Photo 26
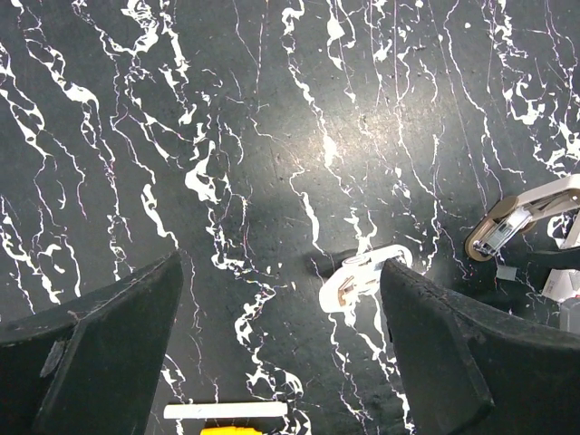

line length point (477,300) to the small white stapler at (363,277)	12.7 centimetres
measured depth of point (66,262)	34.6 centimetres
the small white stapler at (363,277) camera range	32.0 centimetres
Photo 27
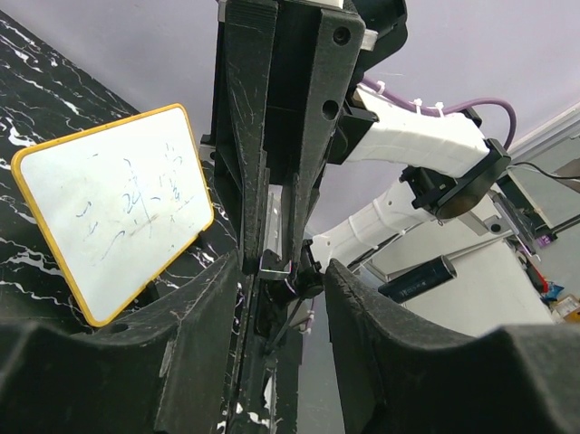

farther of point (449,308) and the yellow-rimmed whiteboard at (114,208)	point (449,308)
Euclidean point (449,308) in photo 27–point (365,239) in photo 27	223.3 centimetres
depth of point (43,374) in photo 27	3.6 centimetres
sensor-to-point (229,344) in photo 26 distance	35.4 centimetres
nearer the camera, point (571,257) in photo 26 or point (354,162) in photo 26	point (571,257) in photo 26
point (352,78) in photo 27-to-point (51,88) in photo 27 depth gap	30.1 centimetres
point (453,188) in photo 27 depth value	44.3 centimetres
